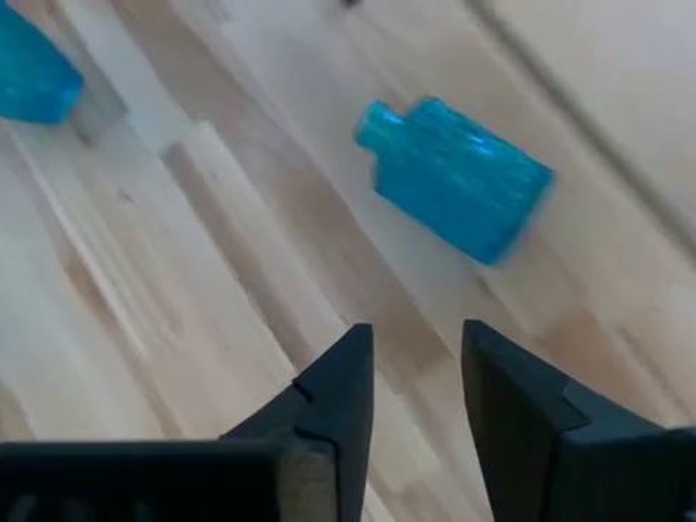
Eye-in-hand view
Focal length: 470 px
**Question:** Is point (x=16, y=295) more remote from the camera than point (x=444, y=274)? Write 1 for yes and 0 for no.
**Answer:** 1

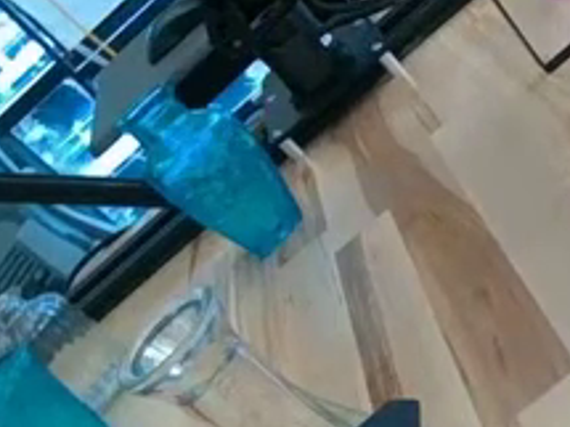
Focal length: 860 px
**Question:** Is point (x=306, y=64) more remote from the camera than point (x=338, y=385)? Write 1 for yes and 0 for no.
**Answer:** 1

